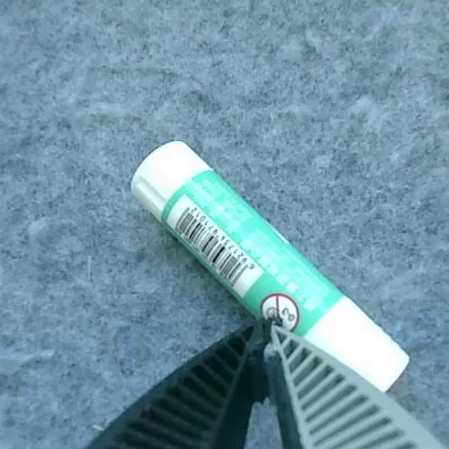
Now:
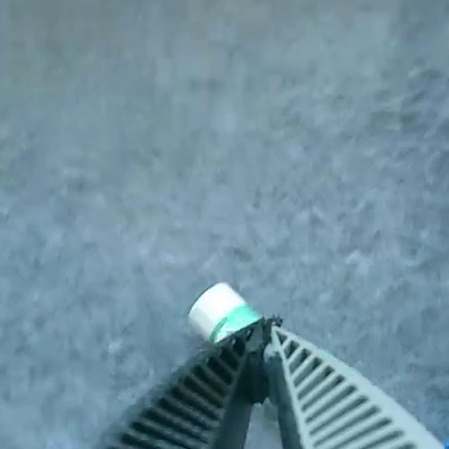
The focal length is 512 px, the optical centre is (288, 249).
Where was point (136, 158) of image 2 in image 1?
out of view
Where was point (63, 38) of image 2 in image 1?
out of view
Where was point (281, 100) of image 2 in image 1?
out of view
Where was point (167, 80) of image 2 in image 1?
out of view
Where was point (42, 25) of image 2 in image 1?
out of view
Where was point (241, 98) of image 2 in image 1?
out of view
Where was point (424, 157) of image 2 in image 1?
out of view
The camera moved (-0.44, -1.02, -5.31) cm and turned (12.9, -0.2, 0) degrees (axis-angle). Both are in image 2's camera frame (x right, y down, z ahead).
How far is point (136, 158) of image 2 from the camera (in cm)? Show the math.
Match in image 1: out of view, so can't triangulate
Depth by eye ≈ 22.8 cm
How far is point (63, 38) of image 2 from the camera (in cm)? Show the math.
Match in image 1: out of view, so can't triangulate
Depth by eye ≈ 25.7 cm
